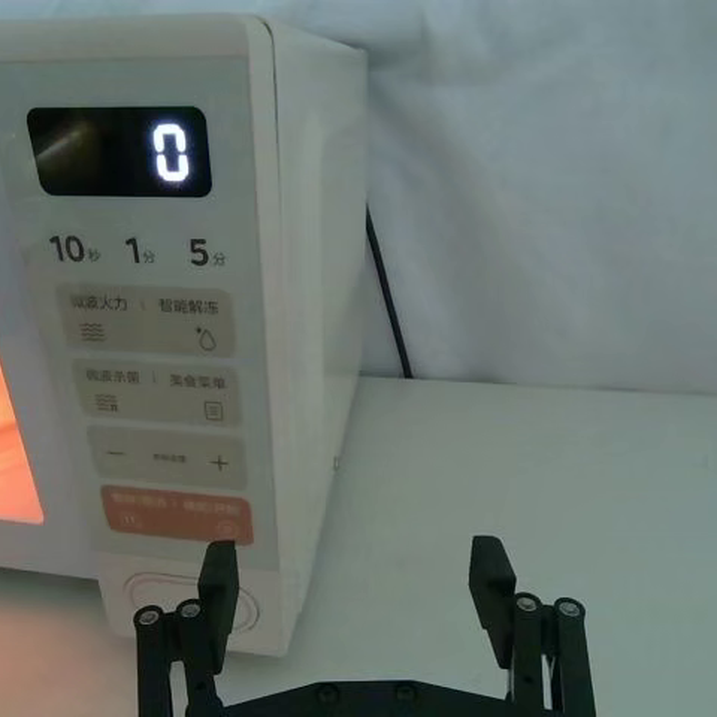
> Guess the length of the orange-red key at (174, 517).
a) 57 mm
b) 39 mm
a)
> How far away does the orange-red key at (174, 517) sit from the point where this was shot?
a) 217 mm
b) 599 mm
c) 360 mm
a)
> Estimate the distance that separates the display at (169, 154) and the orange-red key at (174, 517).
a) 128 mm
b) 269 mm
a)
